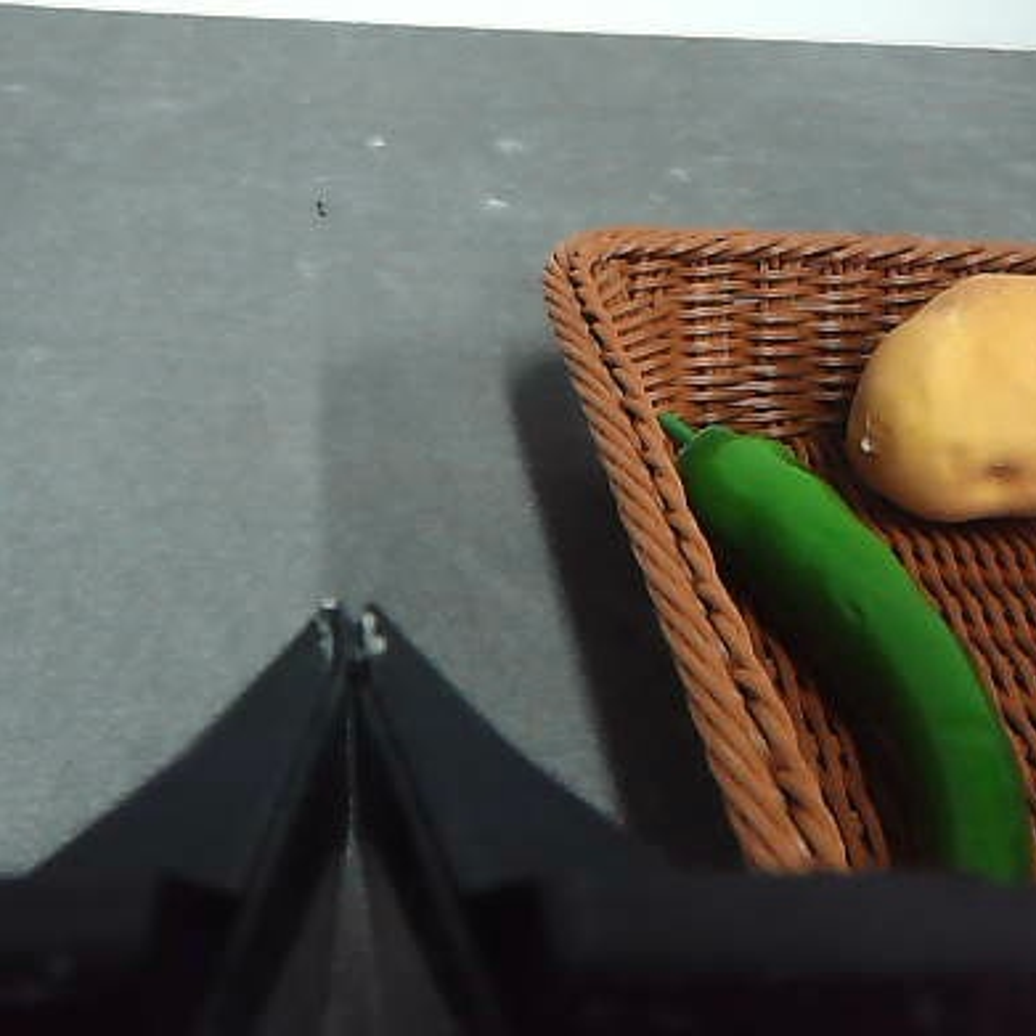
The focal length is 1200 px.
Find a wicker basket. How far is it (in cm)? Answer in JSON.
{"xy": [745, 332], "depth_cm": 36.2}
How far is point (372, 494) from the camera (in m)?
0.34
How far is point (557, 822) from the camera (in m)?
0.09
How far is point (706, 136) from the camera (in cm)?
60.3
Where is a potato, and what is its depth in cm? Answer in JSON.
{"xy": [1024, 393], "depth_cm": 29.4}
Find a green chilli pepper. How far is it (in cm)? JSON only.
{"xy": [828, 586], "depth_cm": 26.4}
